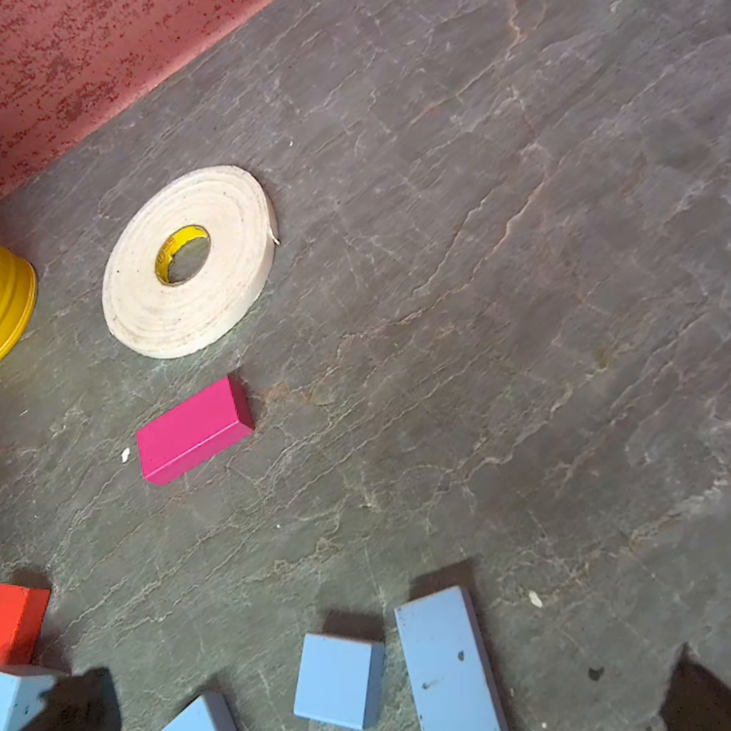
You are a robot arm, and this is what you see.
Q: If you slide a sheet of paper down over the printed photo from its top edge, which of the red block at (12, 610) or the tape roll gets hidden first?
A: The tape roll
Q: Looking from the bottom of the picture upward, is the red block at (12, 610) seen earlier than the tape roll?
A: Yes
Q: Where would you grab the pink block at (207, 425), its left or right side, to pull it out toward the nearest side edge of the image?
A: Left
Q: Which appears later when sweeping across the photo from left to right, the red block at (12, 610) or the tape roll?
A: The tape roll
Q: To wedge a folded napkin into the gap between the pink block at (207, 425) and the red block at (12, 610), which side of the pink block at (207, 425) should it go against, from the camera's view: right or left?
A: Left
